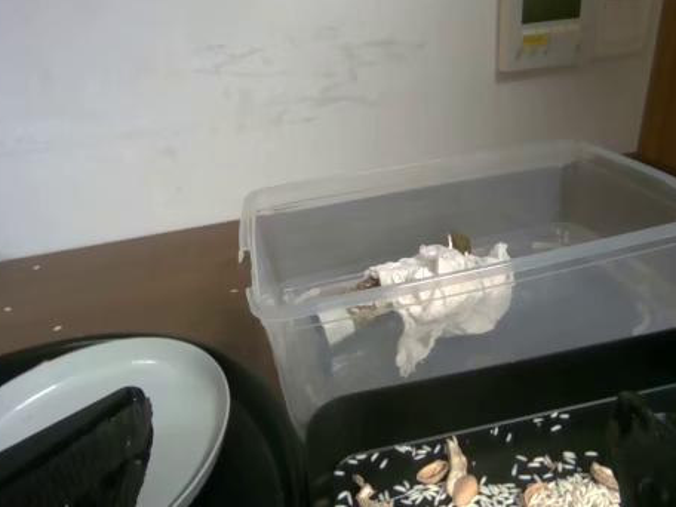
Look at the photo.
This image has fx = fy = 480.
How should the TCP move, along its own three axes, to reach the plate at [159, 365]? 0.165 metres to the left, 0.165 metres down, 0.215 metres forward.
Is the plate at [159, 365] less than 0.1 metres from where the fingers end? No.
